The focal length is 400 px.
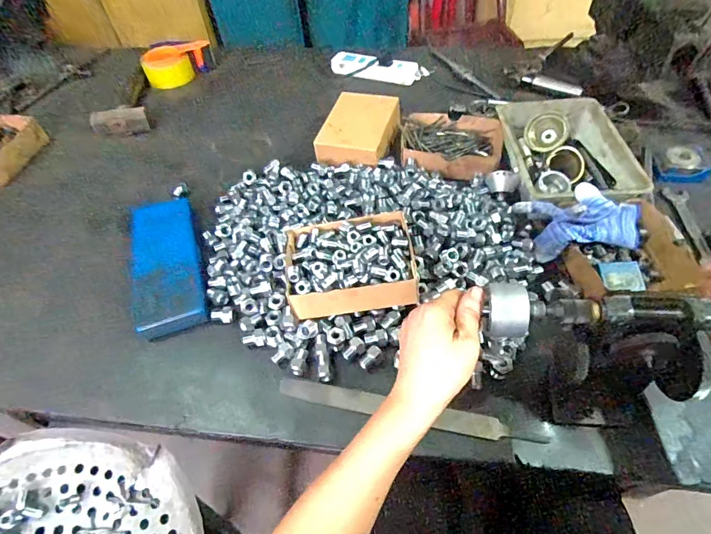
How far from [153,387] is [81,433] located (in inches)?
4.14

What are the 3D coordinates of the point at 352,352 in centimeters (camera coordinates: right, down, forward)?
(-0.4, 10.4, 48.3)

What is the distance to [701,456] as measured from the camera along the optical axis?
417 millimetres

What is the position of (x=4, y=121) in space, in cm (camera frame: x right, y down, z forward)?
(-72.9, -30.3, 82.2)

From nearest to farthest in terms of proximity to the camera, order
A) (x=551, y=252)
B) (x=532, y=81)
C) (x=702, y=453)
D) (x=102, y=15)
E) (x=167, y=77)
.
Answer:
(x=702, y=453) → (x=551, y=252) → (x=532, y=81) → (x=167, y=77) → (x=102, y=15)

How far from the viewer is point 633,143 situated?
0.70 metres

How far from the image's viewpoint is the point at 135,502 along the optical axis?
0.46m

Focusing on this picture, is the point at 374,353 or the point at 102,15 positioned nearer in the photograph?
the point at 374,353

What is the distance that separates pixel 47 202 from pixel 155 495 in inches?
20.92

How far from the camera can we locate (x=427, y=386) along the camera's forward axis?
31.3 centimetres

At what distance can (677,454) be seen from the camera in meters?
0.42

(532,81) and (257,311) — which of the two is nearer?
(257,311)

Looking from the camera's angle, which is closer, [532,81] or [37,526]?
[37,526]

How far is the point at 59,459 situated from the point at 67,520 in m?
0.07

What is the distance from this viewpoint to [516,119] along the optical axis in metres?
0.72

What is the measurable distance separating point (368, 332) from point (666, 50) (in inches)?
33.85

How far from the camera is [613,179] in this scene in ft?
2.06

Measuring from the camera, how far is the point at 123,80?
45.16 inches

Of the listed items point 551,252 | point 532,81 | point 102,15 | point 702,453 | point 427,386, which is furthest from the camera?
point 102,15

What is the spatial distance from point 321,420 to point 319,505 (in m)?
0.18

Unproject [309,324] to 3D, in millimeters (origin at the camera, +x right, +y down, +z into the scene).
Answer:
(-57, 72, 491)

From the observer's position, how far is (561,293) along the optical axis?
1.723ft

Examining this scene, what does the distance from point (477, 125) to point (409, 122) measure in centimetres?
12.5
